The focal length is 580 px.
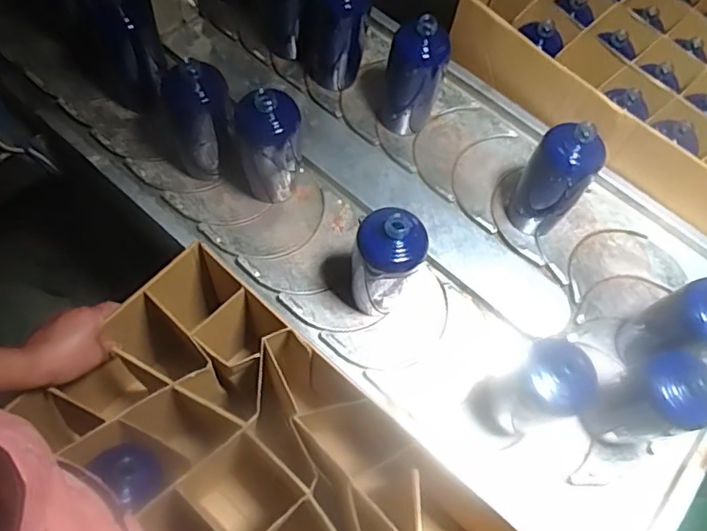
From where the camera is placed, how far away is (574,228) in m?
0.880

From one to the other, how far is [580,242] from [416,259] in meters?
0.348

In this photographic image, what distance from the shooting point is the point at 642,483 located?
28.41 inches

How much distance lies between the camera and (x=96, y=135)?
2.773 ft

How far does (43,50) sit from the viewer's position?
2.979ft

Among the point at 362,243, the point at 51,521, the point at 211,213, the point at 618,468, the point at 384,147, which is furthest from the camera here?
the point at 384,147

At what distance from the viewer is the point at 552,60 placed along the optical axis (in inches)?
34.71

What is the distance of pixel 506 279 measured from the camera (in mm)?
816

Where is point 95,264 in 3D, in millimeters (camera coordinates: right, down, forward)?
(-605, -3, 1364)

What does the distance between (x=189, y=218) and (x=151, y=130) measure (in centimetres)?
15.5

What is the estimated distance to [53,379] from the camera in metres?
0.580

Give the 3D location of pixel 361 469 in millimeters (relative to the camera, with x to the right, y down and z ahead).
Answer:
(10, 270, 769)

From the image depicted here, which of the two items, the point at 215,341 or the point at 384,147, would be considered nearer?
the point at 215,341

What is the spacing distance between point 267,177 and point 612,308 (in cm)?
52.4

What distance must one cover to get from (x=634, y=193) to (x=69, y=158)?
1.007 m

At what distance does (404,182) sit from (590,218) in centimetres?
29.0

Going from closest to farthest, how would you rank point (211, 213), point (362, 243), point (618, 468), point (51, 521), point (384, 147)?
point (51, 521), point (362, 243), point (618, 468), point (211, 213), point (384, 147)

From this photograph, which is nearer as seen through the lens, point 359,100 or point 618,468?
point 618,468

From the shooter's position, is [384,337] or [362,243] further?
[384,337]

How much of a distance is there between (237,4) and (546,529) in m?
0.953

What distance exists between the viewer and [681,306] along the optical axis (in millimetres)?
691

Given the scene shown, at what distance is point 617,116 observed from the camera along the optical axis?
2.862 feet

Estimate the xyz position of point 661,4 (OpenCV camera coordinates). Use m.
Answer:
(0.506, -0.429, 0.955)
